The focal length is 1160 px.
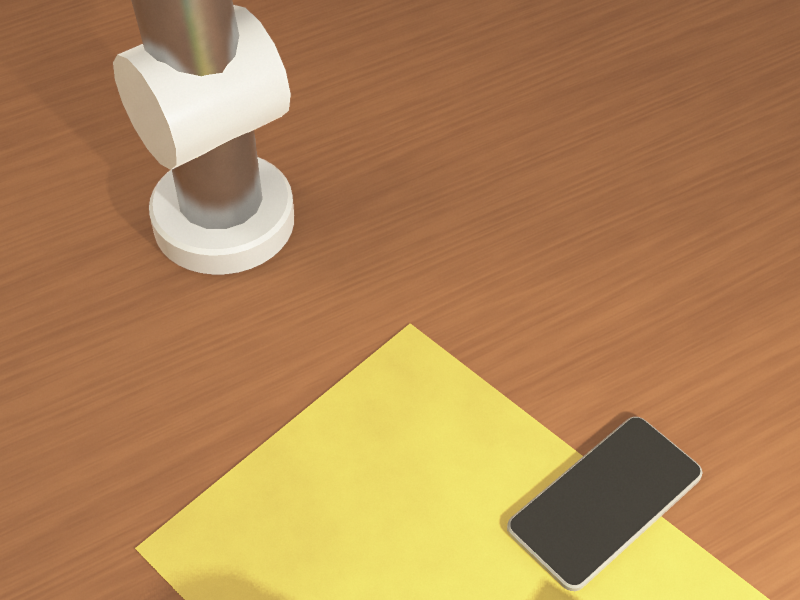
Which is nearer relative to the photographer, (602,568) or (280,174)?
(602,568)

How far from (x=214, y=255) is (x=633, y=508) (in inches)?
17.00

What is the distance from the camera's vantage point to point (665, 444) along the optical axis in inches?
37.67

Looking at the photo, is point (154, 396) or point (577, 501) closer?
point (577, 501)

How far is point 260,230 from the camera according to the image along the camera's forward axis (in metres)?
1.068

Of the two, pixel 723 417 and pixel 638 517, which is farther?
pixel 723 417

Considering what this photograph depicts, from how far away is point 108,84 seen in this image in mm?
1246

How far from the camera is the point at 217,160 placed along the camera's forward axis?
3.288ft

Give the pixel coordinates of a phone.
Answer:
[603,502]

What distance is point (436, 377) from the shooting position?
1.007m

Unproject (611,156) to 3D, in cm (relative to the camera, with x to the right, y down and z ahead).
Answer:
(21.6, -14.7, 118.3)

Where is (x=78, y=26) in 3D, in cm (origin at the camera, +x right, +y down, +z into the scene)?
(-36.3, -30.9, 130.8)

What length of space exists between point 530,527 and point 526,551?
19 mm

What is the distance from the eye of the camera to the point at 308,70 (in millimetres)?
1263

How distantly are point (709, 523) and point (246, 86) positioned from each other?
0.515 meters

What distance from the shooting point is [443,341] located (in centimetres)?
103.4

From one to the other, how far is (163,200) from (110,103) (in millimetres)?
197

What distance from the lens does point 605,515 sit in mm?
915
